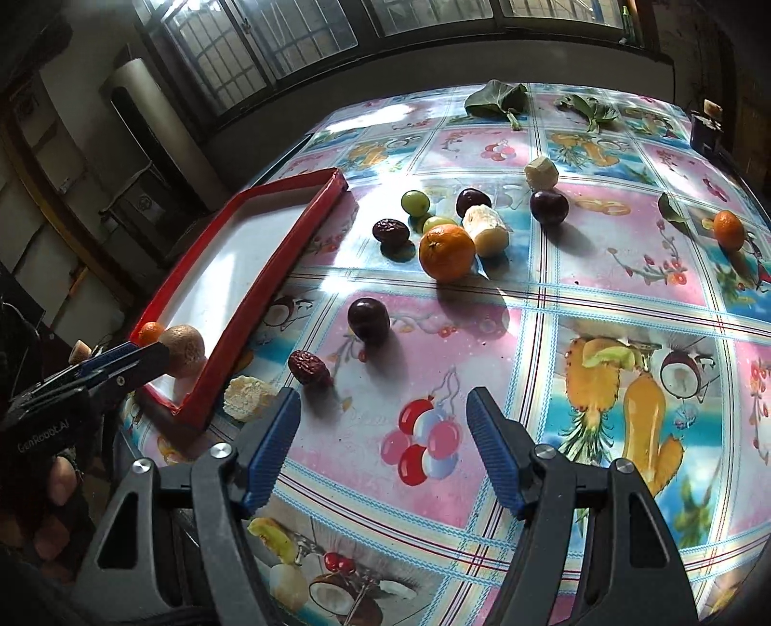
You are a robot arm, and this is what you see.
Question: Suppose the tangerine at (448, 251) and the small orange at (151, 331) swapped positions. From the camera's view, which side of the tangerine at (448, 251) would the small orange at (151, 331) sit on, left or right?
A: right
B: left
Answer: A

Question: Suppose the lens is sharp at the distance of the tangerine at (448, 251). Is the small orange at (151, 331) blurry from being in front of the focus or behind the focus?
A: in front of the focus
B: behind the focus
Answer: B

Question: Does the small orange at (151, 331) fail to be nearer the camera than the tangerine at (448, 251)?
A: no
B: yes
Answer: B

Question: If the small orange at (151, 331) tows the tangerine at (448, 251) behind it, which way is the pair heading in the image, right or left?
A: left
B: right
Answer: A

